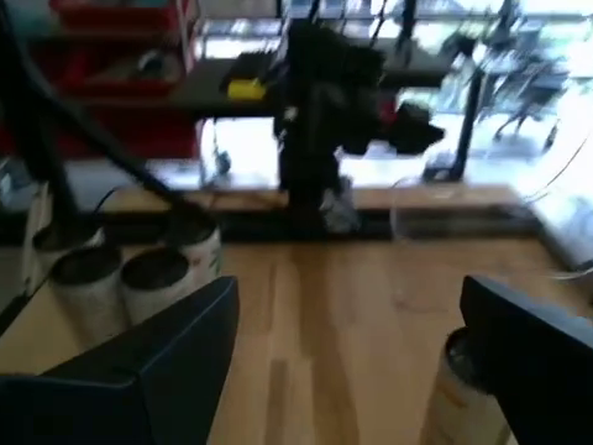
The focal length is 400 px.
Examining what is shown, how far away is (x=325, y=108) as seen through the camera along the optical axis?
1.178ft

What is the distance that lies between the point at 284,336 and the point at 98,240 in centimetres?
22.6

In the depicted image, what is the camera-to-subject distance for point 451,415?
0.252 metres

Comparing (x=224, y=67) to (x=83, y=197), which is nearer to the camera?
(x=83, y=197)

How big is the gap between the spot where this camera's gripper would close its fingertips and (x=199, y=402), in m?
0.048

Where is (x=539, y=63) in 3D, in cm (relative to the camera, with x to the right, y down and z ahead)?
(144.5, -94.6, 229.4)

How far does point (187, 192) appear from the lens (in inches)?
30.31

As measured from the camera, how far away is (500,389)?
8.6 centimetres

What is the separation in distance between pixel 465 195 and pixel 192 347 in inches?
28.50

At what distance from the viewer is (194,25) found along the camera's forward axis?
2.284 m

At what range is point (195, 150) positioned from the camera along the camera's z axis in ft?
7.552

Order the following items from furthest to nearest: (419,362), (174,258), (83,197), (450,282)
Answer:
(83,197), (450,282), (419,362), (174,258)

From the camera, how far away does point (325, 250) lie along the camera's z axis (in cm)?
60.9

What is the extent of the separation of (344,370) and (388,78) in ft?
2.707

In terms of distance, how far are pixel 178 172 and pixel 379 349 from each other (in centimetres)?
206.9

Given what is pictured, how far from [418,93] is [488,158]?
211.3 cm

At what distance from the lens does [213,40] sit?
110.13 inches

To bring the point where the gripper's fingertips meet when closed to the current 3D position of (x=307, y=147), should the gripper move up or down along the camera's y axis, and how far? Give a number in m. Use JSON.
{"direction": "up", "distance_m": 0.088}

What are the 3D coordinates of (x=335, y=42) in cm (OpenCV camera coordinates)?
(4.2, -19.4, 42.9)

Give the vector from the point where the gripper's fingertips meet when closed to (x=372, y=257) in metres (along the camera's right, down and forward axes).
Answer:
(0.097, 0.034, 0.483)

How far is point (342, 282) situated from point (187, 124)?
190.3 centimetres

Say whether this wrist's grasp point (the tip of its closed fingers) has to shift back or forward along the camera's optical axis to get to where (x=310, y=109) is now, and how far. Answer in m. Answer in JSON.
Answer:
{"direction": "forward", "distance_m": 0.251}

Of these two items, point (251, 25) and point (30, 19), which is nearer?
point (30, 19)

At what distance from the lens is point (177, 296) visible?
1.061 feet

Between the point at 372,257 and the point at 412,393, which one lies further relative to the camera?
the point at 372,257

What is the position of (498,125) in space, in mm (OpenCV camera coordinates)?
(1678, -806, 3234)

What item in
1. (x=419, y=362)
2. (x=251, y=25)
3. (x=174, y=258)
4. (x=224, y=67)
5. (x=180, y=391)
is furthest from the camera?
(x=251, y=25)
